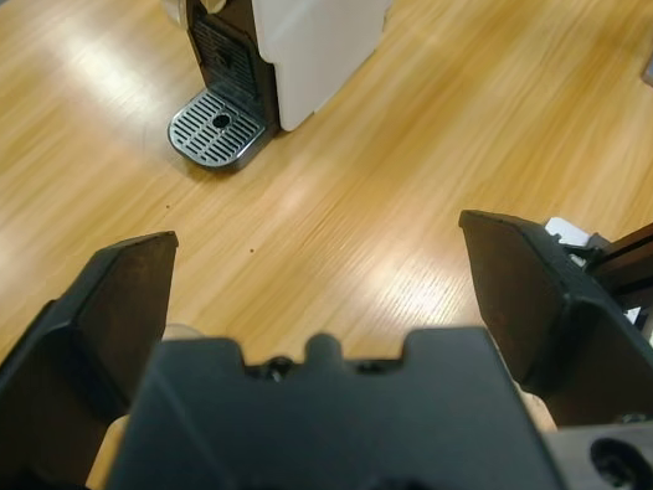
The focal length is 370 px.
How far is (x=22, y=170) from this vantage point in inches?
14.51

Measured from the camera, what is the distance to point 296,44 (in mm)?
313

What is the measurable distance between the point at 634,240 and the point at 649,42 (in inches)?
15.09

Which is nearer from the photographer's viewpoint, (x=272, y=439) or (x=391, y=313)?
(x=272, y=439)

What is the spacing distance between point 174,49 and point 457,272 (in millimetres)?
409

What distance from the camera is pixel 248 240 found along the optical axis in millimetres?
359

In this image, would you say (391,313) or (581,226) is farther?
(581,226)

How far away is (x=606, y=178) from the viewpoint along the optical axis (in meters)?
0.409

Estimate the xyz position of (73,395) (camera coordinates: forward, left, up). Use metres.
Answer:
(0.074, 0.053, -0.031)

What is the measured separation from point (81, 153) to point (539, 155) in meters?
0.491

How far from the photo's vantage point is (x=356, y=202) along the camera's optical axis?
0.381m

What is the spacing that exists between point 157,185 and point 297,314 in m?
0.196

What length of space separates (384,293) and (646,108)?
0.398 m

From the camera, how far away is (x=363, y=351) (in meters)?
0.327

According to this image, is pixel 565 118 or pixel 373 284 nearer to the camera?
pixel 373 284

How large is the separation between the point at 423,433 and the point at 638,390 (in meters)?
0.046

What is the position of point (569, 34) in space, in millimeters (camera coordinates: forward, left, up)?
(486, -309, 269)

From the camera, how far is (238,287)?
1.118ft

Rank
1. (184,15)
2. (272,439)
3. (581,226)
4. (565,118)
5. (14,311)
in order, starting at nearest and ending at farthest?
(272,439), (184,15), (14,311), (581,226), (565,118)

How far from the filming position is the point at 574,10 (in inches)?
19.83

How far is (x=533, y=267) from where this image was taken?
8.6 centimetres

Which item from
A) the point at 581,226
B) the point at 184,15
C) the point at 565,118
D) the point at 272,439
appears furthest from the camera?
the point at 565,118

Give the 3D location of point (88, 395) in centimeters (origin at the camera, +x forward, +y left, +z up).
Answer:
(7.8, 5.2, -3.3)
